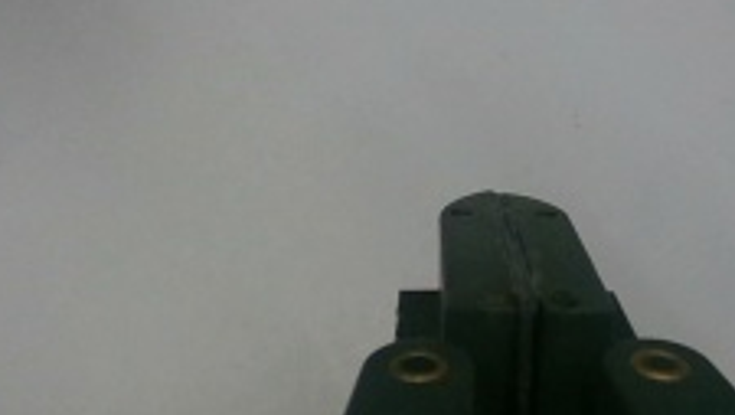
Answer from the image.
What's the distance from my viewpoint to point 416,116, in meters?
around 0.207 m
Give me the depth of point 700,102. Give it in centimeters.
around 19.8 cm
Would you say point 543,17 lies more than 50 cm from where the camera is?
no
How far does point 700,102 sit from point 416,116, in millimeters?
around 83 mm
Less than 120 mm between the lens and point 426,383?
yes
